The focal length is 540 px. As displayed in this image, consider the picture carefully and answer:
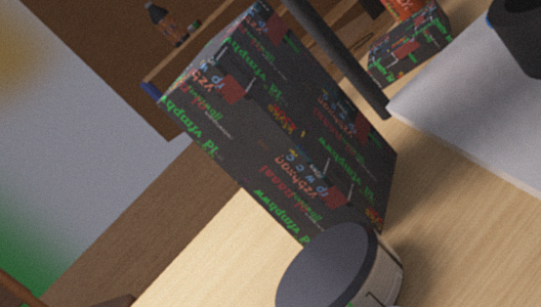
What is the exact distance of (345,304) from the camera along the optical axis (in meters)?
0.30

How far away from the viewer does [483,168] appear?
1.175ft

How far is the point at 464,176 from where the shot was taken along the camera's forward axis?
368 millimetres

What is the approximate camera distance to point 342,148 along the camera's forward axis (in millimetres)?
399

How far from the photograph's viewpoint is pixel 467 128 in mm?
387

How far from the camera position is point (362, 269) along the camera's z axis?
31.3 centimetres

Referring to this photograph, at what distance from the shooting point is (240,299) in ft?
1.55

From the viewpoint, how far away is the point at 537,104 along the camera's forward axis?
34.7 cm
